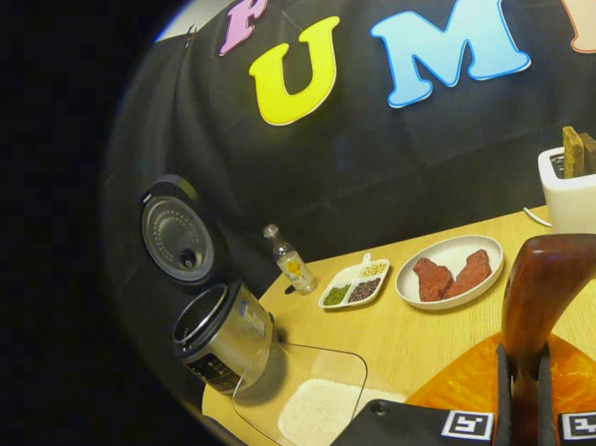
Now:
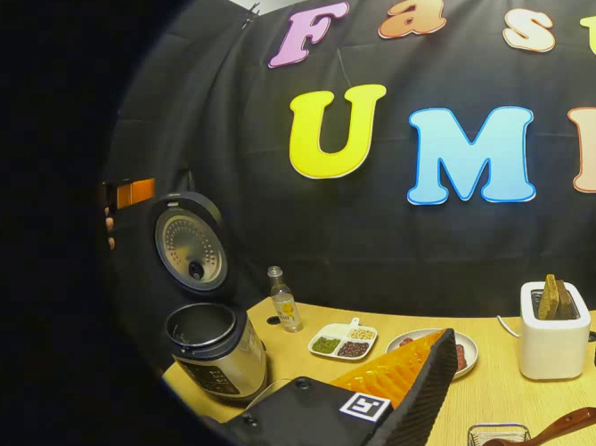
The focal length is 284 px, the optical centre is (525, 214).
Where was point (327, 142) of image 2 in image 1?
[293, 86]
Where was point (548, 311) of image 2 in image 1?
[573, 164]
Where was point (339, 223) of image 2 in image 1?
[328, 158]
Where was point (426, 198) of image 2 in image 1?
[409, 96]
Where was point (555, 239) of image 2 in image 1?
[568, 105]
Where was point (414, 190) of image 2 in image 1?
[395, 94]
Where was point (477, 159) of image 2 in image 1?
[455, 44]
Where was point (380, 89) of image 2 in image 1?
[333, 19]
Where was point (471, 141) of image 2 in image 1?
[443, 29]
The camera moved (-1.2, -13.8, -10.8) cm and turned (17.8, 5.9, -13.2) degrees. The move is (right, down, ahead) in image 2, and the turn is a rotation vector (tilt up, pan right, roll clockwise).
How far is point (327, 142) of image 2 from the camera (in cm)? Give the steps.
In image 1: (293, 86)
Lens distortion: too large to triangulate
Depth by eye ≈ 68.0 cm
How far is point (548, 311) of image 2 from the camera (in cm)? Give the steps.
In image 1: (573, 164)
Lens distortion: too large to triangulate
Depth by eye ≈ 46.1 cm
